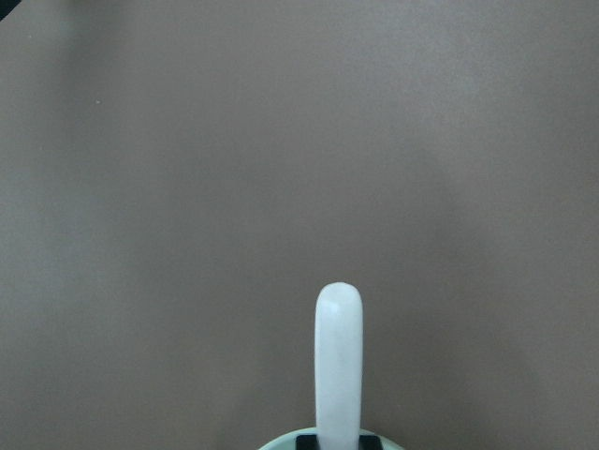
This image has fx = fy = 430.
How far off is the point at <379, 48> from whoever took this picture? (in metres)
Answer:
0.309 m
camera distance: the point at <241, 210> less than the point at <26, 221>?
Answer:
Yes
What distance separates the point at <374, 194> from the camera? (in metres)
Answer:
0.295 m
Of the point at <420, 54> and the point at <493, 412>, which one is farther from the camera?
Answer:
The point at <420, 54>
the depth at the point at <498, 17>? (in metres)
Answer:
0.285 m
